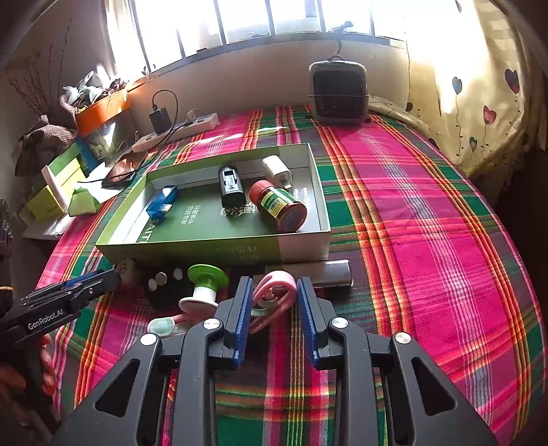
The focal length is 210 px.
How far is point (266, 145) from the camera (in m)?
0.335
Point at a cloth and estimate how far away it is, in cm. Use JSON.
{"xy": [438, 270], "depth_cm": 14.0}
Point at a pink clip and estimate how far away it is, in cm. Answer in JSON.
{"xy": [276, 278], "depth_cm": 12.5}
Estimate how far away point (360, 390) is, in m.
0.044
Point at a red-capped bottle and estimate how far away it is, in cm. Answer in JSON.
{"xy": [274, 202], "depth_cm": 17.8}
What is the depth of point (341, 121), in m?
0.361
